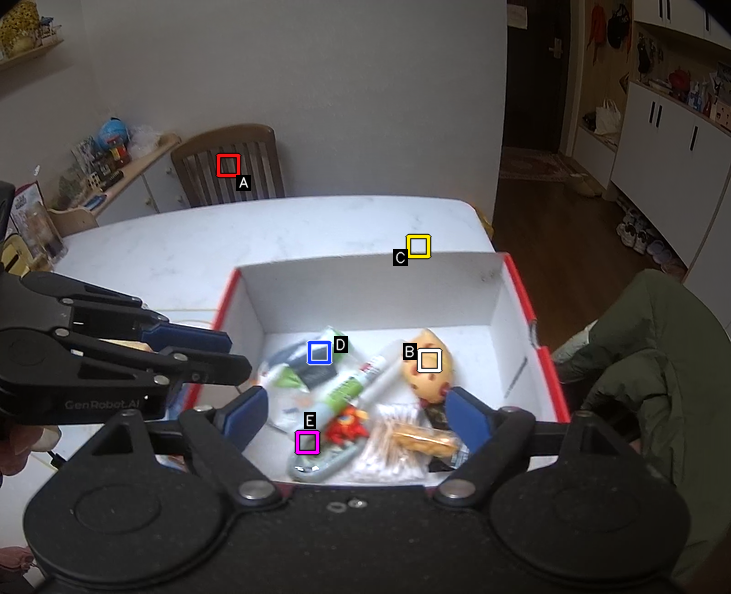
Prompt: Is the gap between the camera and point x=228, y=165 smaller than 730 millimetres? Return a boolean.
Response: False

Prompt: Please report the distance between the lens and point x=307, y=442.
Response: Looks like 299 millimetres.

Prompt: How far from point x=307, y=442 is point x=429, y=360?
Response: 136 millimetres or so.

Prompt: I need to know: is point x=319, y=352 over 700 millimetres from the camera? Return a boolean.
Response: False

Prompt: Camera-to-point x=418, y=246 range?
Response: Maybe 506 millimetres.

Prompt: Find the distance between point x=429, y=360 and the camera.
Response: Estimated at 302 millimetres.

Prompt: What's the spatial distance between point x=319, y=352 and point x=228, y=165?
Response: They're about 1183 millimetres apart.

